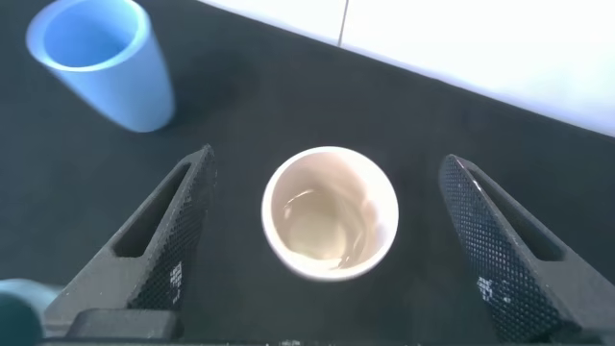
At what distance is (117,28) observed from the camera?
270 mm

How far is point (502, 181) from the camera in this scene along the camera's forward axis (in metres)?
0.312

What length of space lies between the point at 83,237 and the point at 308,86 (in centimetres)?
26.0

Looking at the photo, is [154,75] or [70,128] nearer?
[154,75]

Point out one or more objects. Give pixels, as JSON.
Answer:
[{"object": "periwinkle cup", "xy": [101, 58]}]

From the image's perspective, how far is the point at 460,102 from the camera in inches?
13.80

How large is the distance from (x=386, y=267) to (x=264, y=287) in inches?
4.18

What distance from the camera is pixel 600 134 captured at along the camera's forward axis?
13.49 inches

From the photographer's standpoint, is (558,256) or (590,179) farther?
(590,179)

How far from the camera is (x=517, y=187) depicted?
31.0cm

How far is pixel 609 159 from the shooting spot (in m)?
0.330

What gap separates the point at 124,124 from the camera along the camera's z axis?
296 millimetres

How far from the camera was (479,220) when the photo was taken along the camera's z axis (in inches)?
3.74

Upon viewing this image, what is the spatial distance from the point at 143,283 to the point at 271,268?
8.05 inches

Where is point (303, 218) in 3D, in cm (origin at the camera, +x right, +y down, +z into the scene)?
(-0.2, 3.7, 27.7)

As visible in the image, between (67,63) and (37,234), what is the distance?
0.478 feet

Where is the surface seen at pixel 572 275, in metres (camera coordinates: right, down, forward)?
(0.062, 0.023, 0.072)

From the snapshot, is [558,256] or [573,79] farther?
[573,79]
